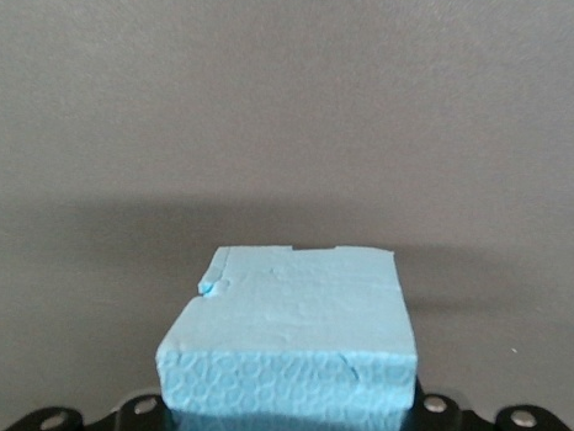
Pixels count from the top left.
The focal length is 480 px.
camera-nearest of the spot at (367, 232) and the blue block near (290, 346): The blue block near (290, 346)
est. distance the spot at (110, 111) to the blue block near (290, 346): 6.1 inches
the spot at (110, 111) distance from lens: 8.6 inches
the spot at (329, 108) camera range: 8.1 inches
